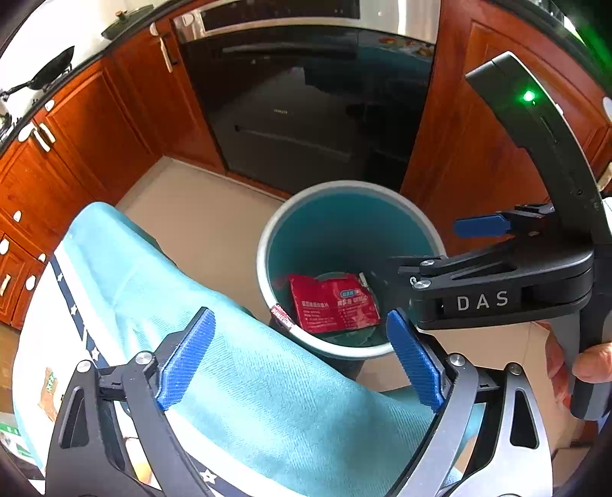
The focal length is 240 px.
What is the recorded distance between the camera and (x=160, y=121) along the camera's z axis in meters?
0.740

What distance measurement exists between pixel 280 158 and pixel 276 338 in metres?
0.543

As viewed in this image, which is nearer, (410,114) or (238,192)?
(410,114)

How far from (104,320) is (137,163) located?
103.2 centimetres

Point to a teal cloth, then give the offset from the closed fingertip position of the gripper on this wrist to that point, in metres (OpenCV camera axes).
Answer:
(245, 382), offset (-0.042, 0.070, 0.029)

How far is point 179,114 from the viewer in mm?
647

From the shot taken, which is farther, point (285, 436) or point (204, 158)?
point (204, 158)

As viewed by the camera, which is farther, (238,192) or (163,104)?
(238,192)

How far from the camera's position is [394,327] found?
99mm

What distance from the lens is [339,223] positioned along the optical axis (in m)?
0.375

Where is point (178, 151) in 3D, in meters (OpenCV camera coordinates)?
(-0.538, -0.430, 0.892)

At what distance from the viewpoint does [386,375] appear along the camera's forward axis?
0.538 metres

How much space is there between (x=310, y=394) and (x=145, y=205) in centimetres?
112.3

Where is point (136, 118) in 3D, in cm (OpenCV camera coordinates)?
(-72.8, -58.0, 74.5)

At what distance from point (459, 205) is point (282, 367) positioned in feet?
1.483

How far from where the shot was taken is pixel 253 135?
0.586 meters

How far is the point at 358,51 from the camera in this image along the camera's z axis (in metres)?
0.266

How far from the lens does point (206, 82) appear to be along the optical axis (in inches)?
18.79
